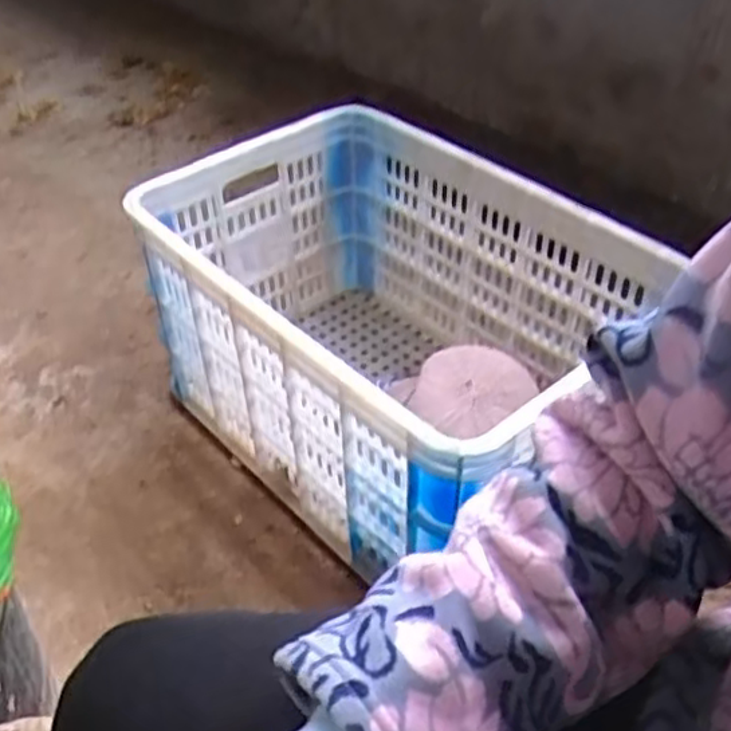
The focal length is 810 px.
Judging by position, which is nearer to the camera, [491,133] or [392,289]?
[392,289]

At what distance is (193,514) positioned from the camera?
0.90 metres

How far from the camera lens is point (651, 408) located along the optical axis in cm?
34.7

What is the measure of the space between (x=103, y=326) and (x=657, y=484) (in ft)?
3.17

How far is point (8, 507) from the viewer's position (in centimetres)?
56.4

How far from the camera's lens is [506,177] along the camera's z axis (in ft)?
2.77

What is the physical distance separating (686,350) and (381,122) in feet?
2.37

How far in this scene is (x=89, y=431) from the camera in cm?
100.1

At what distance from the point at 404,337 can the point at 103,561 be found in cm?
48.7

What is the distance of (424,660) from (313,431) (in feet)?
1.59

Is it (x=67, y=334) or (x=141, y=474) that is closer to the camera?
(x=141, y=474)

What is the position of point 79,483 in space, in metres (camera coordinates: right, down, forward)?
(-0.335, 0.138, 0.953)

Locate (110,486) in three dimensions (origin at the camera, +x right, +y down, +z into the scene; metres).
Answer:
(-0.291, 0.138, 0.930)

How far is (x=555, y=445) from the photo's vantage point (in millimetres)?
382

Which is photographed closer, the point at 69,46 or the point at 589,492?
the point at 589,492

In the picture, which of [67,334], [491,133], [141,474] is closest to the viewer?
[141,474]

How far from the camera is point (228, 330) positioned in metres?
0.82

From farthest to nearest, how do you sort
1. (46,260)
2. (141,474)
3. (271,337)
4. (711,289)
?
1. (46,260)
2. (141,474)
3. (271,337)
4. (711,289)

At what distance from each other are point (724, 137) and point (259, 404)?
87.7 centimetres

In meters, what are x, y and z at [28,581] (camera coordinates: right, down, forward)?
(-0.351, 0.225, 0.850)

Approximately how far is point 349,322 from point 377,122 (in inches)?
11.14

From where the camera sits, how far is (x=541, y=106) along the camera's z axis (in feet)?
4.43

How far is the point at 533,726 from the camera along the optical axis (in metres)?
0.33
